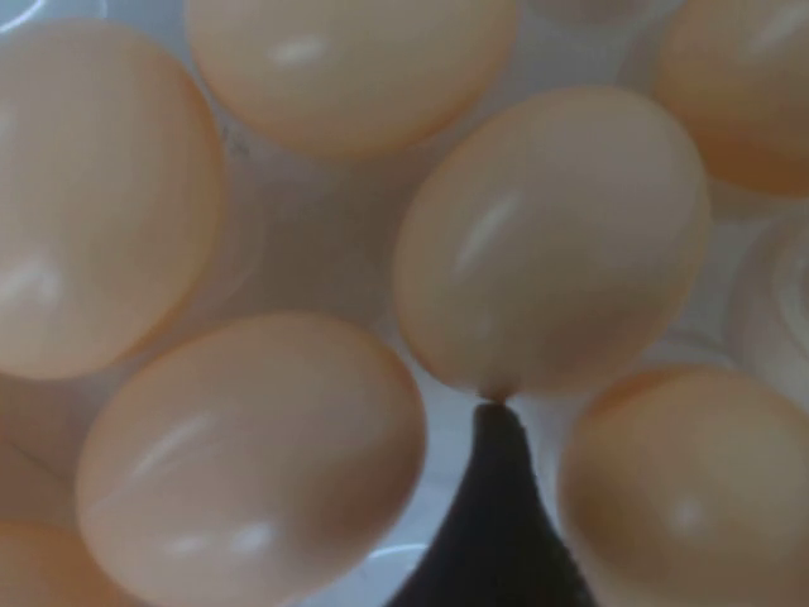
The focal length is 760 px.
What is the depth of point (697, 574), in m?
0.111
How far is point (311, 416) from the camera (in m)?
0.112
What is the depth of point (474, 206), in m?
0.112
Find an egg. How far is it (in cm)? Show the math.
Location: (335, 79)
Opposite edges: (205, 79), (492, 79)
Size in the image = 492 - 205 = 287 px
Actual size: about 4.6 cm
Distance from the camera = focal length * actual size / size in the image = 760 * 4.6 / 287 = 12.2 cm
